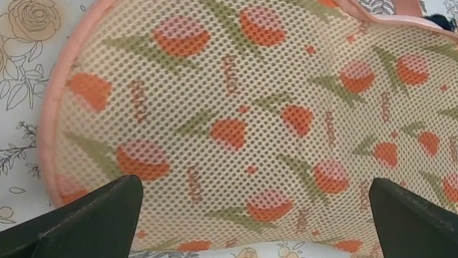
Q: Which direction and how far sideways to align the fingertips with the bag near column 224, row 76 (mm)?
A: left 18 mm
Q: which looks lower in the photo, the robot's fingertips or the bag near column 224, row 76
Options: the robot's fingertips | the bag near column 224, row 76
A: the robot's fingertips
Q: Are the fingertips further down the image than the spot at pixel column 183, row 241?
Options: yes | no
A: no
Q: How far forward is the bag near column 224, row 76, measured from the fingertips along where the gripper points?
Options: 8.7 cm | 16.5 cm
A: 8.7 cm
